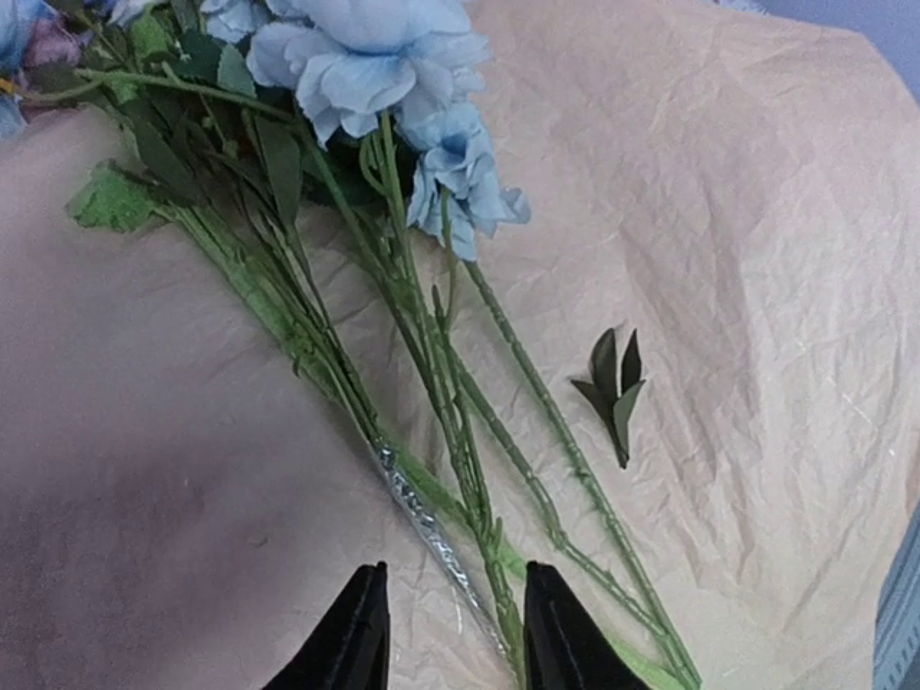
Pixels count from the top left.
Which side of the image is free of the dark green leaf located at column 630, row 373, right or left? Left.
If you cut out the blue bloom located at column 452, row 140 and the dark green leaf and pasted them in a row reversing their left-to-right order, which would be leftmost, the blue bloom or the dark green leaf? The dark green leaf.
